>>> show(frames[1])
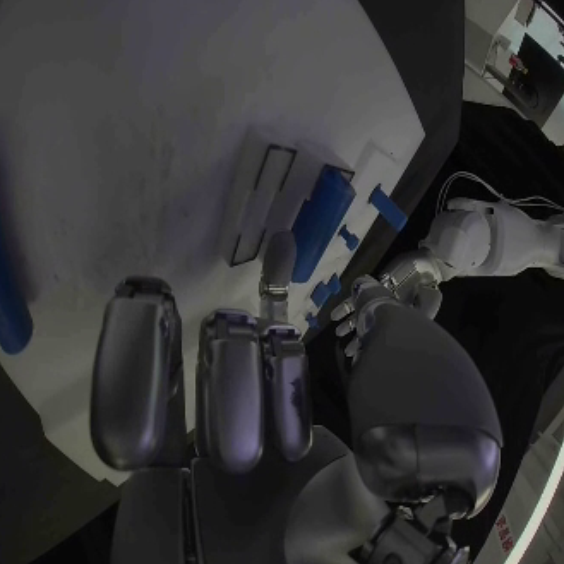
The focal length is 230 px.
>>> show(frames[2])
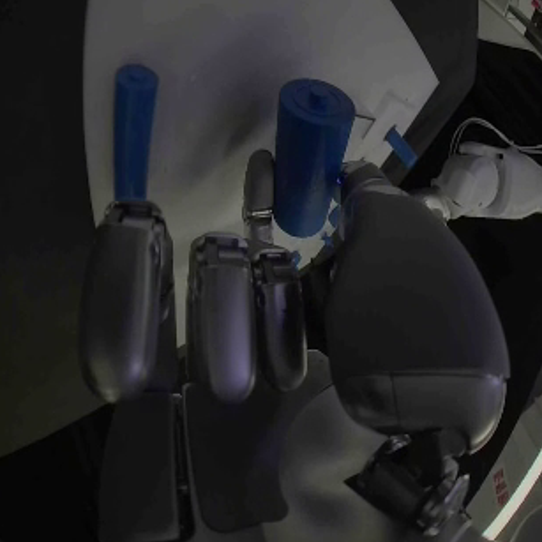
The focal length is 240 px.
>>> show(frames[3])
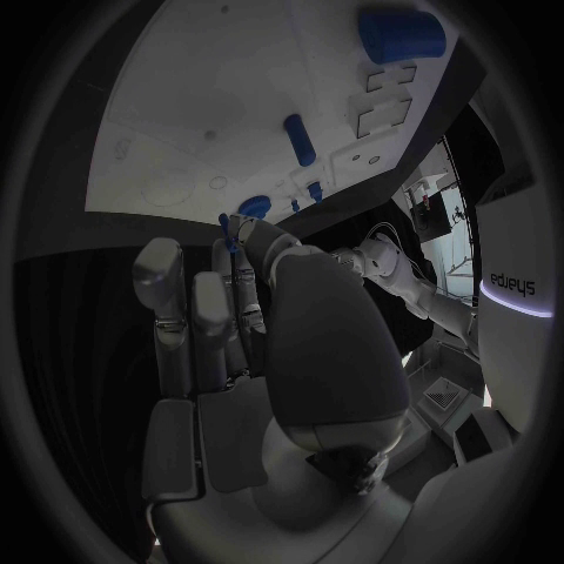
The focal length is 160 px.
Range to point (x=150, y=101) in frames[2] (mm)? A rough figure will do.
62 millimetres.

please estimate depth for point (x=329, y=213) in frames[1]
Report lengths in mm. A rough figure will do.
Maybe 124 millimetres.

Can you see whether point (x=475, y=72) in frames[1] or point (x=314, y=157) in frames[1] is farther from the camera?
Point (x=475, y=72) in frames[1], by depth.

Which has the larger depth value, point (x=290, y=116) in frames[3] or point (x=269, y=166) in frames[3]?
Point (x=269, y=166) in frames[3].

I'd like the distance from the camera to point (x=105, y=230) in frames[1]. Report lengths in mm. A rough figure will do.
67 millimetres from the camera.

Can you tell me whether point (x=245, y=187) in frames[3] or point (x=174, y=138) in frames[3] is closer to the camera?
Point (x=174, y=138) in frames[3] is closest.

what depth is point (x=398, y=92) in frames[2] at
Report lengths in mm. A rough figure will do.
Estimated at 183 millimetres.

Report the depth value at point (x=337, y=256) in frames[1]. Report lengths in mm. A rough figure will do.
I'd say 276 millimetres.

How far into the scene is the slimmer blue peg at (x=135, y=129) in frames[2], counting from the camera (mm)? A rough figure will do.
65 millimetres.

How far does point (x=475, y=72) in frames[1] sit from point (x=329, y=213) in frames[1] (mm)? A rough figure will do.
Around 1607 millimetres.

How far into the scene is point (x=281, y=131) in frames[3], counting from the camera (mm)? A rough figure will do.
It's about 129 millimetres away.

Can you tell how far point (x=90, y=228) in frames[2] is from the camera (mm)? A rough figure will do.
Approximately 100 millimetres.

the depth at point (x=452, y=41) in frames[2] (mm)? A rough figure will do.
Depth: 169 millimetres.

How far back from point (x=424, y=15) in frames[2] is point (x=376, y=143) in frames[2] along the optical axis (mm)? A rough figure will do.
Something like 128 millimetres.

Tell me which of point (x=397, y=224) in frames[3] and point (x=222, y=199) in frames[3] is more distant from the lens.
That would be point (x=397, y=224) in frames[3].

